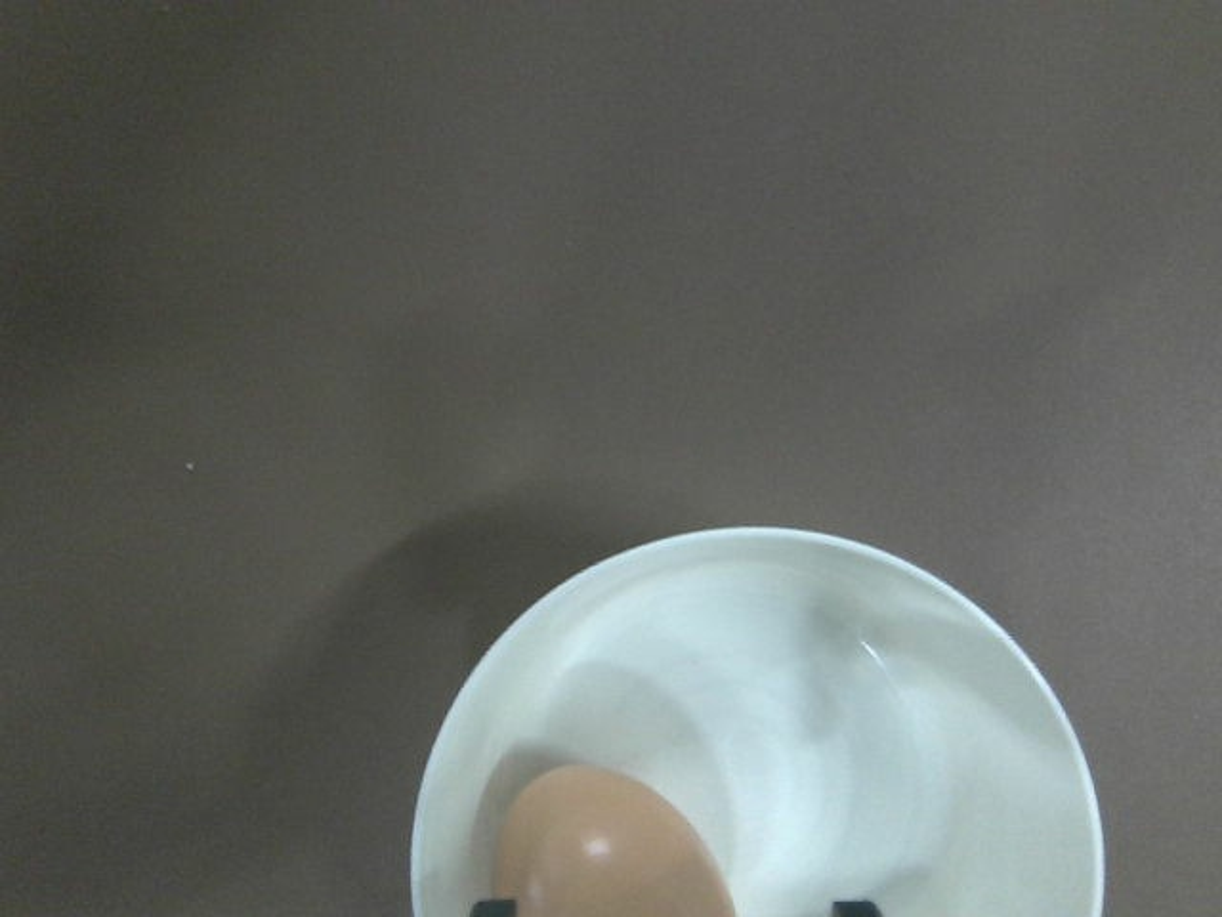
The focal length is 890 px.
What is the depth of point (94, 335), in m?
0.202
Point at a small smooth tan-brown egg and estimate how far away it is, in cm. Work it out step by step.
Position in the image: (596, 845)
Edges: (501, 841), (701, 841)
Apparent span = 701 - 501 = 200 px
Real span ≈ 4.0 cm
Distance from the camera = focal length * real span / apparent span = 890 * 4.0 / 200 = 17.8 cm
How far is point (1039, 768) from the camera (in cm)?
16.2
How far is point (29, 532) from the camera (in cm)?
20.2
